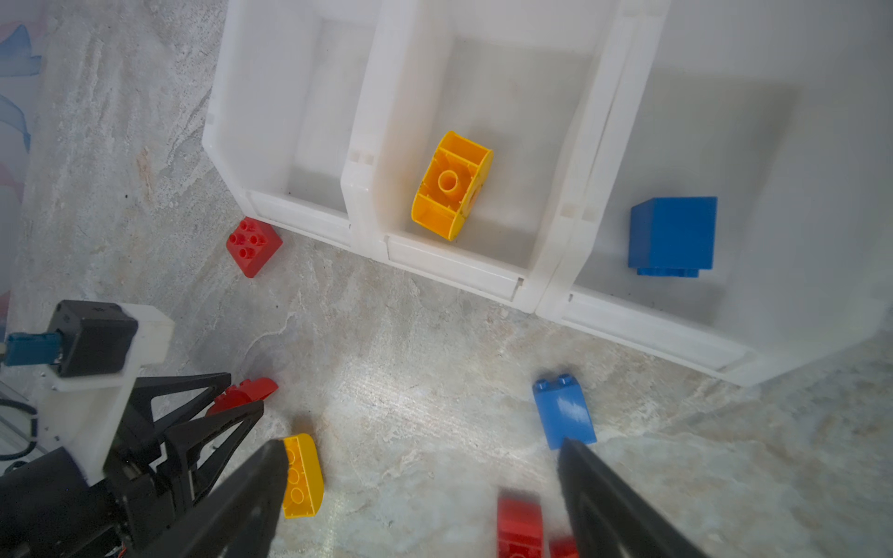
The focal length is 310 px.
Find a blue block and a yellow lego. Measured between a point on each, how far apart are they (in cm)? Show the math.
Blue block: pixel (559, 400), depth ≈ 21.6 cm
Yellow lego: pixel (457, 173), depth ≈ 21.2 cm
Gap across the image ≈ 16.2 cm
Depth gap = 21.6 - 21.2 = 0.4 cm
Total distance = √(gap across the image² + depth gap²) = √(16.2² + 0.4²) = 16.2 cm
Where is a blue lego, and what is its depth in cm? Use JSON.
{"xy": [671, 223], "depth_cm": 17.9}
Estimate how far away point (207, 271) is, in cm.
31.6
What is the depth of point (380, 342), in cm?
26.8
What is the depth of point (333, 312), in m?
0.279
